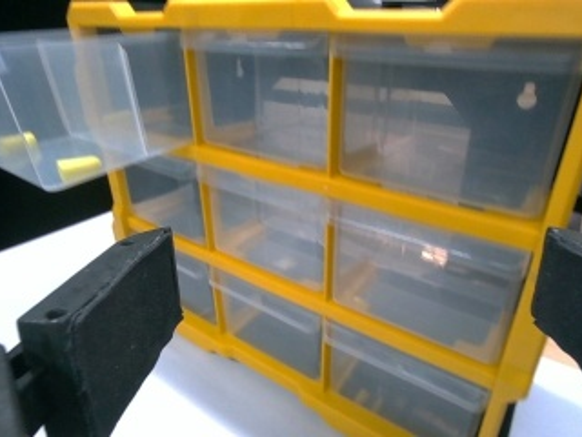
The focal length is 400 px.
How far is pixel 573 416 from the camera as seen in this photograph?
12.58 inches

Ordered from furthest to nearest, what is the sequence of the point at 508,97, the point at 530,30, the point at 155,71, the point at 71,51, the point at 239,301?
the point at 239,301 → the point at 155,71 → the point at 71,51 → the point at 508,97 → the point at 530,30

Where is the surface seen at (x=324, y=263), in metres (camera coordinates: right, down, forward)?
(0.024, 0.031, 0.272)

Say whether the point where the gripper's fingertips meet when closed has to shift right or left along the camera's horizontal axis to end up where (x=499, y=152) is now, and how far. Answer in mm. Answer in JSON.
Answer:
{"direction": "right", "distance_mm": 83}

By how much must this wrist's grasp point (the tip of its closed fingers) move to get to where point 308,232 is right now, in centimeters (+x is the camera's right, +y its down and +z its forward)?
(-0.4, 0.3, 16.5)

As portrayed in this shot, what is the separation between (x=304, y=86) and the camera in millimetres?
235

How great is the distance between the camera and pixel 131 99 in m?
0.27

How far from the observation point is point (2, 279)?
0.53m

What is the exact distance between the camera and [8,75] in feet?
0.71

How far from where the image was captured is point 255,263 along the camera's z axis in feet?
1.07

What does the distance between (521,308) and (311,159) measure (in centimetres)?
14.7

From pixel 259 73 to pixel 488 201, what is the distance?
0.16 meters

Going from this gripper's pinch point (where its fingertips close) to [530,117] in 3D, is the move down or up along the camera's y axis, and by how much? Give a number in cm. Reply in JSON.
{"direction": "up", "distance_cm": 5.2}

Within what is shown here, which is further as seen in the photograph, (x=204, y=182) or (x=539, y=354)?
(x=204, y=182)

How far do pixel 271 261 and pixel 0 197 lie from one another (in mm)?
1403

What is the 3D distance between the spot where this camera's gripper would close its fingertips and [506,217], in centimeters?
11.9

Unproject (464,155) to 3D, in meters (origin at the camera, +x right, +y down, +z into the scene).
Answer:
(0.087, -0.031, 0.192)

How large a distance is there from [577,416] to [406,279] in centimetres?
23.2

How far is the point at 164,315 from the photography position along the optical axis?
0.09 m

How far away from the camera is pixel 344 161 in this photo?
23.8 cm

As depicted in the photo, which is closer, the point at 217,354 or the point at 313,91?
the point at 313,91

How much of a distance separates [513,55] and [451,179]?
0.06m

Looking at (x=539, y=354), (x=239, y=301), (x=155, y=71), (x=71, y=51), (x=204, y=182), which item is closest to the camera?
(x=539, y=354)

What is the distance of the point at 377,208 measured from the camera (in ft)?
0.74

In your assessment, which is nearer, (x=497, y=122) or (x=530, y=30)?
(x=530, y=30)

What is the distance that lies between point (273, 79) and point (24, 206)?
4.841ft

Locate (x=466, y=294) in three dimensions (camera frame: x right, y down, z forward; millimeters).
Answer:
(100, 43, 217)
